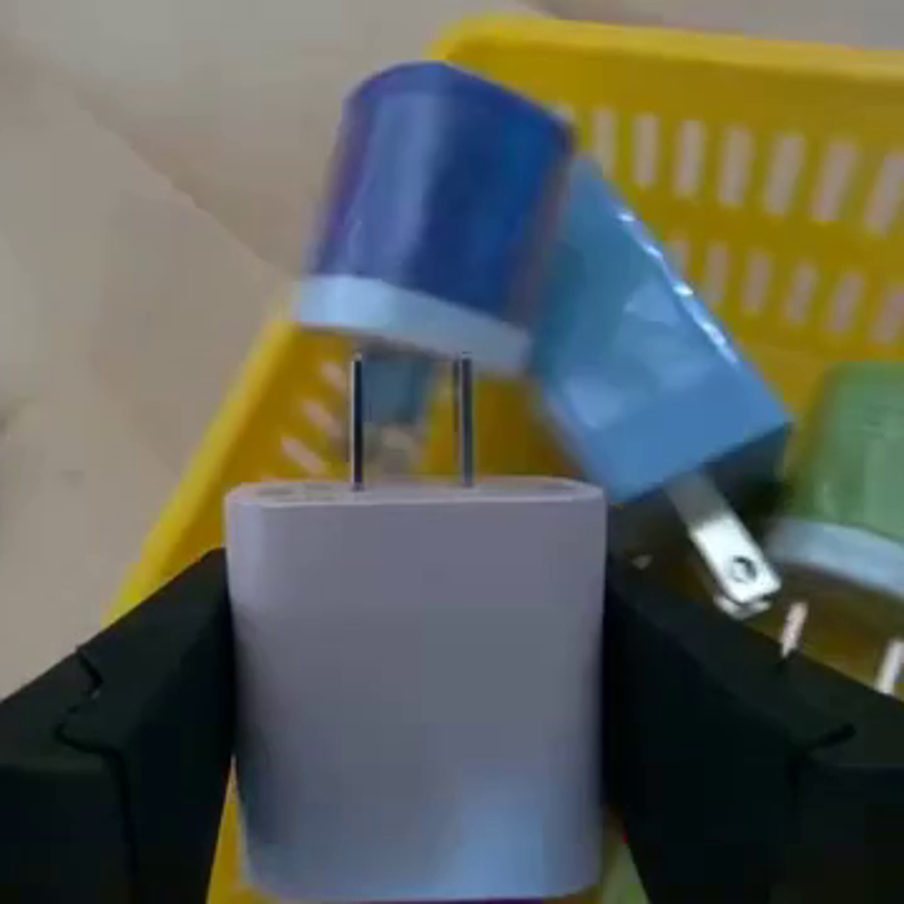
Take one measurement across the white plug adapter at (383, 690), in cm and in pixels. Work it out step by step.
Physical size ≈ 3.9 cm
Opposite edges: (240, 693), (599, 686)
Size in the image = √((599 − 240)² + (693 − 686)²) = 359 px
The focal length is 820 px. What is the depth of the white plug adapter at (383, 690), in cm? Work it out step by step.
Distance = focal length × physical size / size in the image = 820 × 3.9 / 359 = 8.9 cm
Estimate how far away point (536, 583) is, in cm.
8.4
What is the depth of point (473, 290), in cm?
9.4
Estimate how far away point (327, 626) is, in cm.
8.5
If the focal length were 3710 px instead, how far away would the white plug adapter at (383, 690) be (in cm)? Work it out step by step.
Distance = focal length × physical size / size in the image = 3710 × 3.9 / 359 = 40.3 cm
